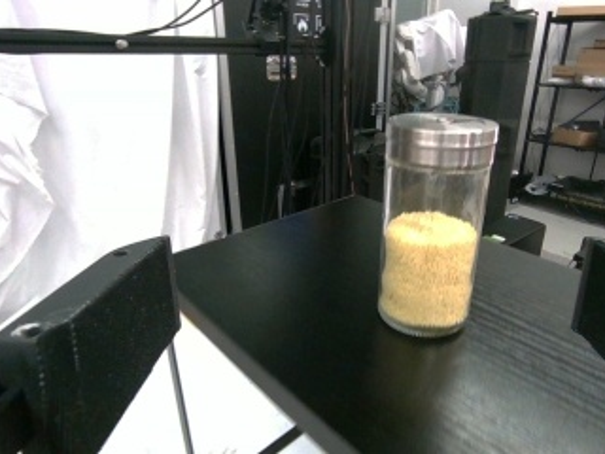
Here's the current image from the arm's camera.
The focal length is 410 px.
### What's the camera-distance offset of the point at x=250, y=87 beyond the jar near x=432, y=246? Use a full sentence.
From the viewpoint, the point at x=250, y=87 is farther than the jar near x=432, y=246 by approximately 66.8 inches.

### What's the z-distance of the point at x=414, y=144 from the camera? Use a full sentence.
Measured from the camera, the point at x=414, y=144 is 6.4 inches away.

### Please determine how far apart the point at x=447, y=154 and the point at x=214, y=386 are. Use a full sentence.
The straight-line distance between the point at x=447, y=154 and the point at x=214, y=386 is 15.7 inches.

